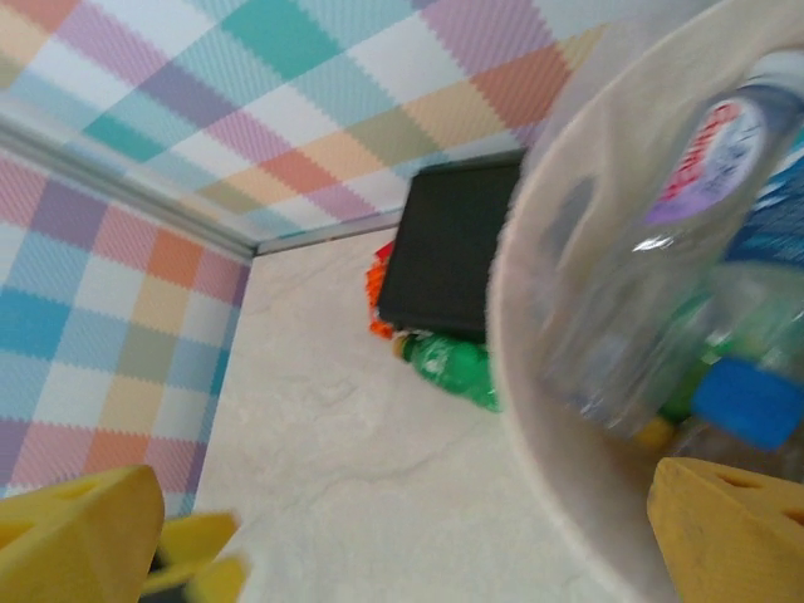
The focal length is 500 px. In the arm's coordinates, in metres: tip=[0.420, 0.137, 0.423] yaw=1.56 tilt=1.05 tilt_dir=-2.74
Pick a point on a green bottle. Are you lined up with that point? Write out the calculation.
Green bottle: at (450, 363)
Going straight down, the gripper lands at: (590, 514)
Error right in the image ≈ -0.186 m
Error up in the image ≈ 0.163 m
Image right, in the arm's axes = (cos(yaw), sin(yaw)) = (cos(1.56), sin(1.56)) = (0.011, 1.000)
Image up, in the arm's axes = (-sin(yaw), cos(yaw)) = (-1.000, 0.011)
Move = error right × image right + error up × image up = -0.186 × (0.011, 1.000) + 0.163 × (-1.000, 0.011) = (-0.165, -0.184) m
New position = tip + move = (0.420, 0.137) + (-0.165, -0.184) = (0.255, -0.047) m
Length of the move = √((-0.165)² + (-0.184)²) = 0.247 m
Lined up (within 0.02 m)? 0.247 ≥ 0.02, so no
